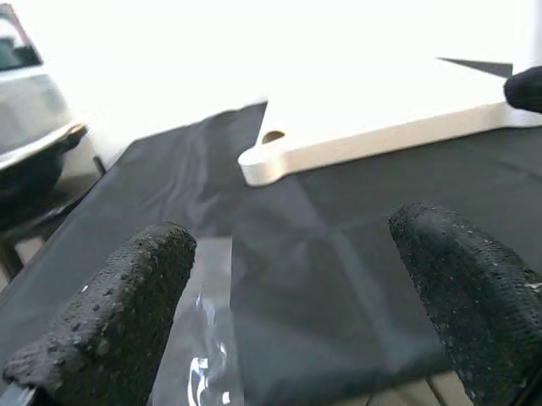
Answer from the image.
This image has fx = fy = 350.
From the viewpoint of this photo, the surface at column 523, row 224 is 10.5 inches away.
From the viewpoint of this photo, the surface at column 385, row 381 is 7.5 inches away.
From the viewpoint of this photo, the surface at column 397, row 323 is 8.6 inches away.
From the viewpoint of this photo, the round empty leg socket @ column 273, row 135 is 19.6 inches away.
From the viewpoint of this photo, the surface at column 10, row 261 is 27.6 inches away.
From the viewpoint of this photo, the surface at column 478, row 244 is 2.8 inches away.
